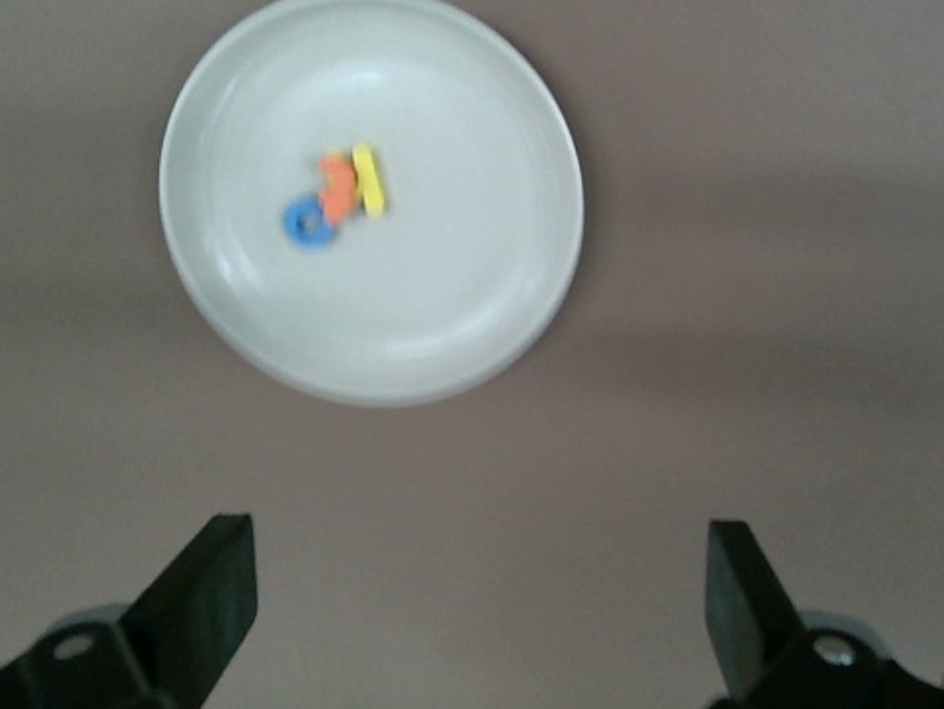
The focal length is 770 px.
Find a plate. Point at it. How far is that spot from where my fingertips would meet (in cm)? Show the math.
Where the fingertips would meet: pixel (488, 536), depth ≈ 16.4 cm
Plate: pixel (403, 311), depth ≈ 39.7 cm
Forward = object depth − fingertip depth = 39.7 − 16.4 = 23.3 cm
Right of the fingertips ≈ -5.9 cm
Down from the fingertips ≈ -3.1 cm
Total distance = √(forward² + right² + down²) = √(23.3² + (-5.9)² + (-3.1)²) = 24.2 cm
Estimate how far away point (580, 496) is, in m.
0.436
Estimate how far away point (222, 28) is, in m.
0.362
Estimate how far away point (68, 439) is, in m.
0.427
